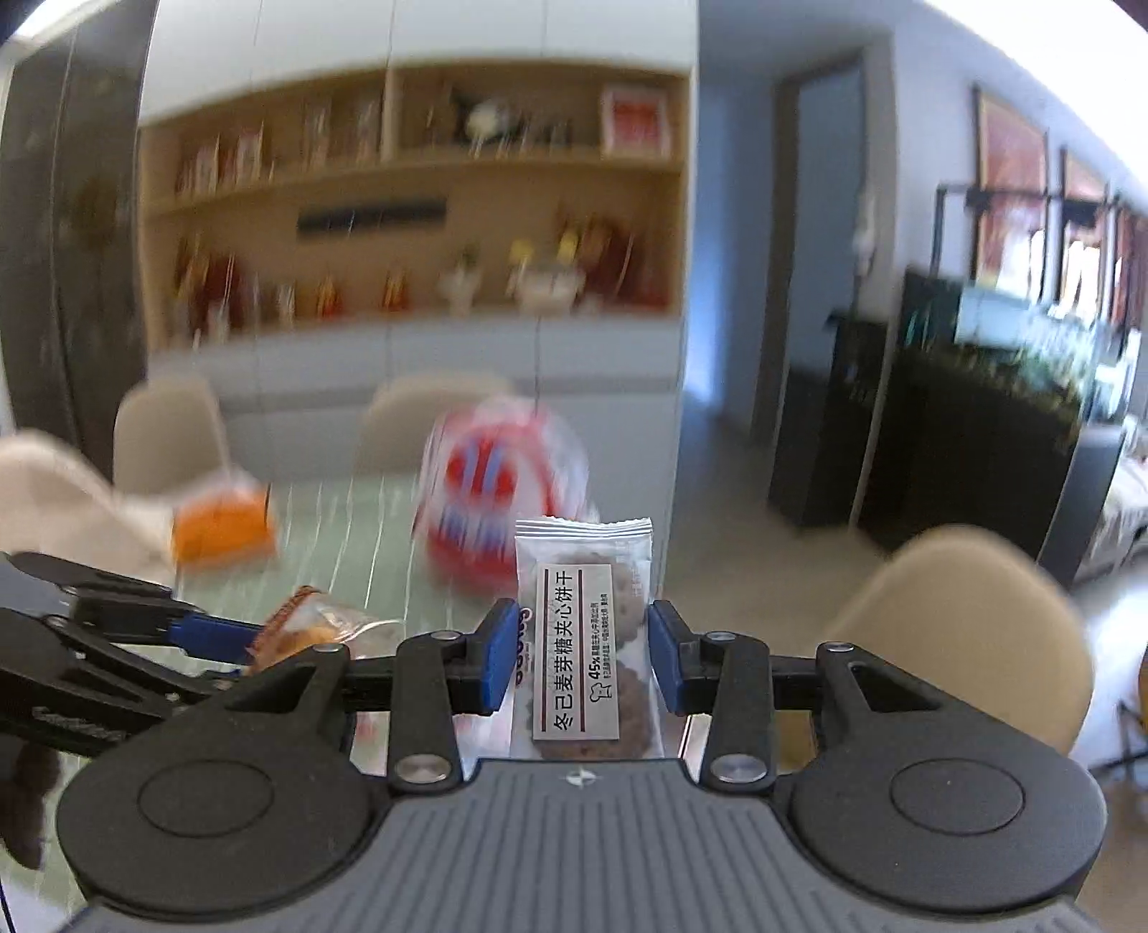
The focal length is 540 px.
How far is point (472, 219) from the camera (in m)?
1.516
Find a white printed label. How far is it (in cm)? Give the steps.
Position in the image: (575, 675)
Endpoints: (534, 652), (614, 652)
Size in pixels = 614 - 534 = 80 px
Physical size: about 2.0 cm
Distance from the camera = focal length * physical size / size in pixels = 540 * 2.0 / 80 = 13.5 cm
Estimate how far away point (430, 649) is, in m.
0.087
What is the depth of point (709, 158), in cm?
260.3
